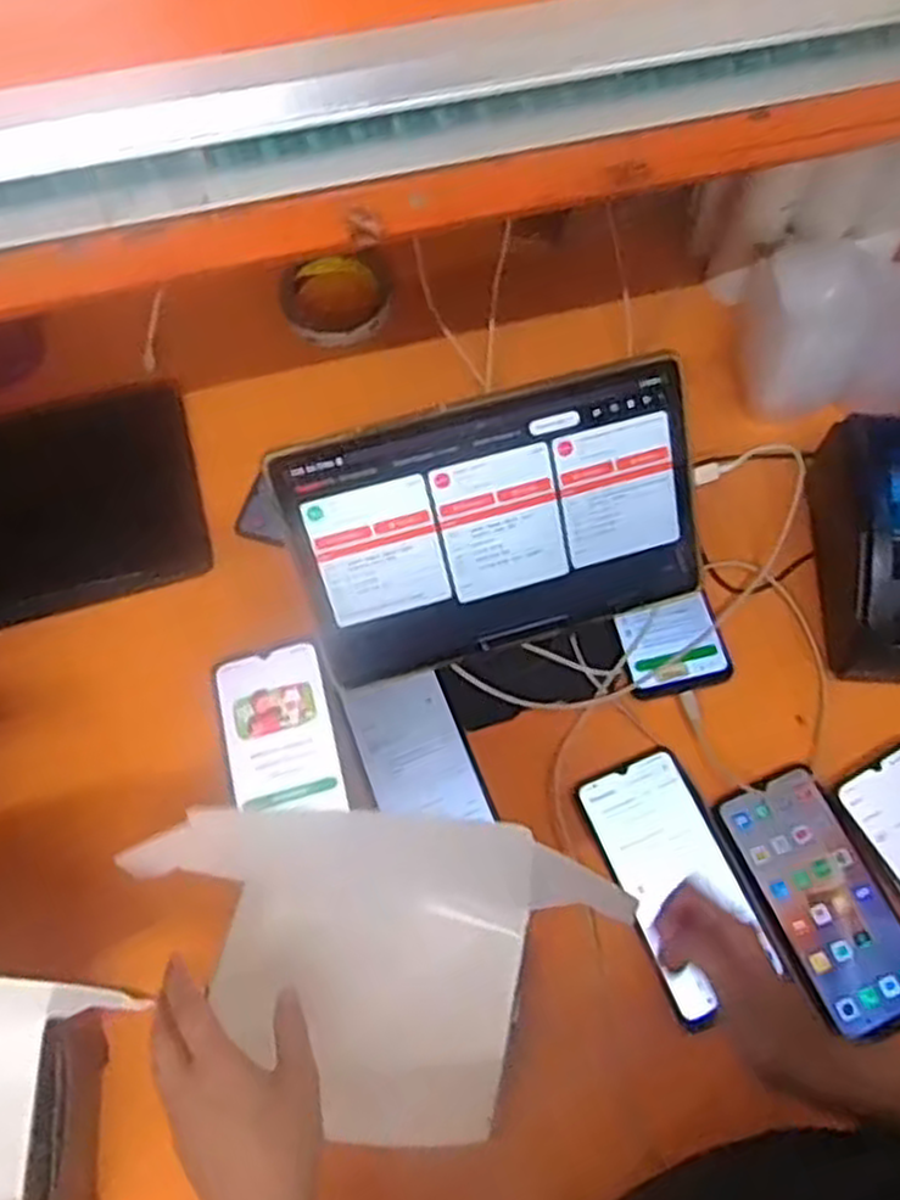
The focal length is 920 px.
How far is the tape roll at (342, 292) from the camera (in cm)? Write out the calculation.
Edges: (279, 298), (390, 298)
Actual span ≈ 9.7 cm
Span in pixels = 390 - 279 = 111 px
Distance from the camera = focal length * actual span / span in pixels = 920 * 9.7 / 111 = 80.4 cm
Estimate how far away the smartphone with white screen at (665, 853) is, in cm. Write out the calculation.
Edges: (596, 775), (713, 1024)
Actual span ≈ 18.0 cm
Span in pixels = sqrt((713 - 596)^2 + (1024 - 775)^2) = 275 px
Distance from the camera = focal length * actual span / span in pixels = 920 * 18.0 / 275 = 60.2 cm
